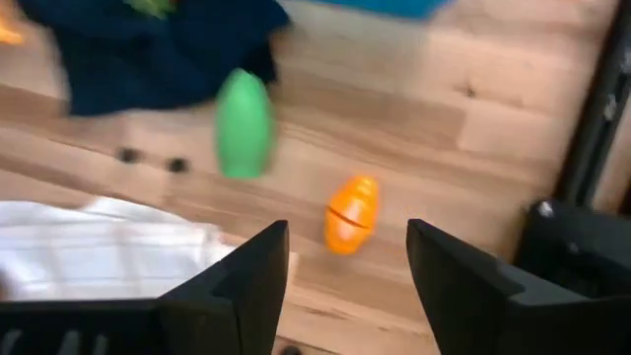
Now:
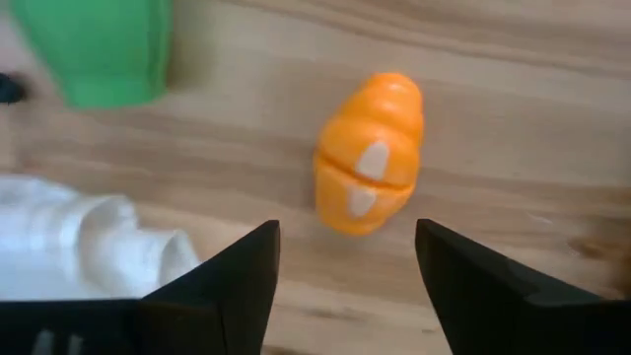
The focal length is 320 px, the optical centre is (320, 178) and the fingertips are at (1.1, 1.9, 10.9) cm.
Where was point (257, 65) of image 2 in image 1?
[301, 166]
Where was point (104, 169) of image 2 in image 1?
[210, 210]
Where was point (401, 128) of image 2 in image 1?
[367, 199]
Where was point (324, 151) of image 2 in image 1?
[330, 206]
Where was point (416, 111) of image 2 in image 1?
[374, 193]
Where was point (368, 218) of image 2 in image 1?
[349, 242]
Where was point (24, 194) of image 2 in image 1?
[166, 218]
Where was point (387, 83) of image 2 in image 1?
[359, 179]
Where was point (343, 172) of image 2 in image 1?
[339, 217]
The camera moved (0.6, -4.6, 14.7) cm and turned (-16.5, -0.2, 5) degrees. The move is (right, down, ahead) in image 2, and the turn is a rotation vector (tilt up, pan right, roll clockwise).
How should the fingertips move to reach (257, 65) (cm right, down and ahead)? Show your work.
Same point in image 1: (301, 166)
Lens distortion: small
Corrected for the turn = (301, 166) rotated by (16.5, 0.2, -5) degrees = (296, 72)
Parallax in x = 296 - 257 = 39 px
Pixels from centre = 296 - 320 = -24 px
Depth = (focal length * move right - pixels from centre * move ahead) / parallax = (320 * 0.6 - (-24) * 14.7) / 39 = (192 - (-352.8)) / 39 = 544.8 / 39 = 14.0 cm
Right of the camera = (x - centre x) * depth / focal length = (257 - 320) * 14.0 / 320 = -2.8 cm
Down from the camera = (y - centre y) * depth / focal length = (65 - 178) * 14.0 / 320 = -4.9 cm
From the fingertips = (right, down, depth) - fingertips = (-2.8, -4.9, 14.0) - (1.1, 1.9, 10.9) = (-3.9, -6.8, 3.1) cm
If I closed now, would that point be between the fingertips? no
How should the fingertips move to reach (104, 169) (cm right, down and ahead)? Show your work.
Same point in image 1: (210, 210)
Lens distortion: small
Corrected for the turn = (210, 210) rotated by (16.5, 0.2, -5) degrees = (209, 127)
Parallax in x = 209 - 104 = 105 px
Pixels from centre = 209 - 320 = -111 px
Depth = (focal length * move right - pixels from centre * move ahead) / parallax = (320 * 0.6 - (-111) * 14.7) / 105 = (192 - (-1631.7)) / 105 = 1823.7 / 105 = 17.4 cm
Right of the camera: about -12.0 cm
Down from the camera: about -0.5 cm
From the fingertips = (right, down, depth) - fingertips = (-12.0, -0.5, 17.4) - (1.1, 1.9, 10.9) = (-13.1, -2.4, 6.5) cm
If I closed now, would that point be between the fingertips? no
